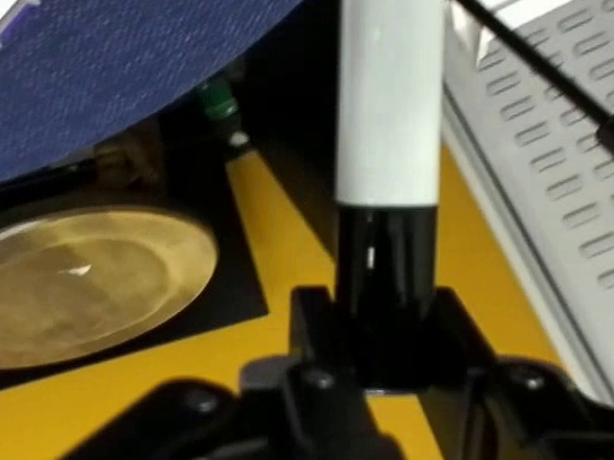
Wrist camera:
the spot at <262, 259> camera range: 66.3 inches
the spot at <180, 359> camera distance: 68.4 inches
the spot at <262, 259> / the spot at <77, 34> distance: 50.5 inches
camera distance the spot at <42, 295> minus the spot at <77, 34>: 21.6 inches
